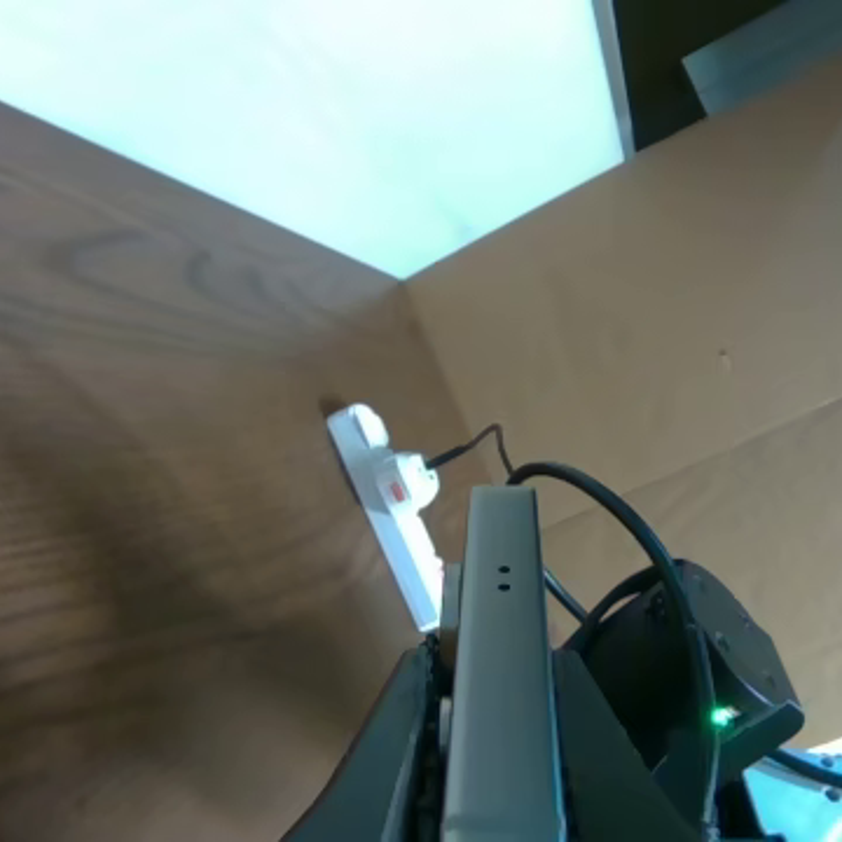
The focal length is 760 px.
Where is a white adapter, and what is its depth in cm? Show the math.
Position in the image: (394, 480)
Endpoints: (373, 526), (434, 498)
Size in the image = √((434 - 373)² + (526 - 498)²) = 67 px
True size ≈ 5.8 cm
Distance from the camera = focal length × true size / size in the image = 760 × 5.8 / 67 = 65.8 cm
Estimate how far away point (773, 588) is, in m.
0.99
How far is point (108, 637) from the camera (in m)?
0.35
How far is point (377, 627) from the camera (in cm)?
59.4
